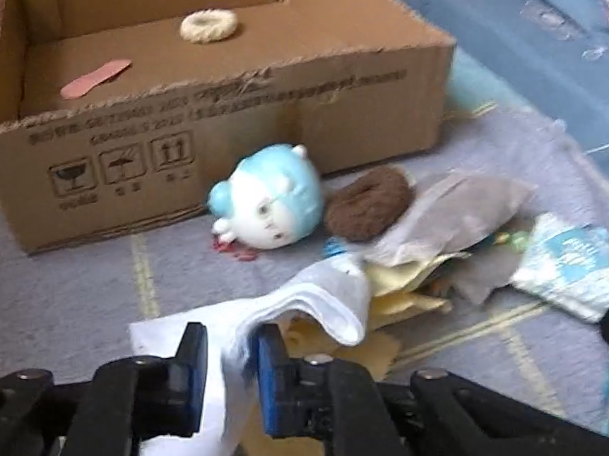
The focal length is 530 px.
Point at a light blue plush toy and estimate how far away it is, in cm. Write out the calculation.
Location: (272, 205)
Edge pixels: (208, 208), (320, 189)
Size in pixels = √((320 − 208)² + (208 − 189)²) = 114 px
True size ≈ 5.2 cm
Depth = focal length × true size ÷ size in pixels = 530 × 5.2 ÷ 114 = 24.2 cm
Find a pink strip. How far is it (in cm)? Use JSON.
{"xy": [97, 78], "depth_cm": 35.4}
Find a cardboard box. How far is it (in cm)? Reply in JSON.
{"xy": [239, 139], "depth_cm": 25.4}
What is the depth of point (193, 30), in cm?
39.4
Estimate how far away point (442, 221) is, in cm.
21.9
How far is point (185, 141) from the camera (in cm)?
24.4
